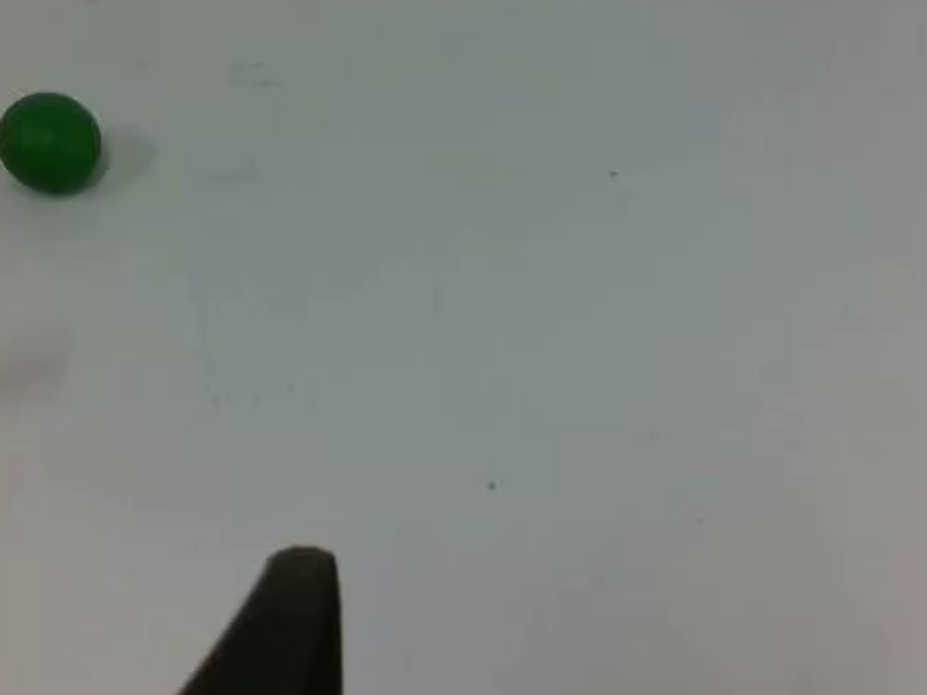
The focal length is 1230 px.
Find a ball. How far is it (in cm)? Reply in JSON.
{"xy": [49, 144], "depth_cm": 53.7}
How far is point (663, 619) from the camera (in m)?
0.408
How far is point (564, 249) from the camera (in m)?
0.520
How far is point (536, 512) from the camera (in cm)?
43.8
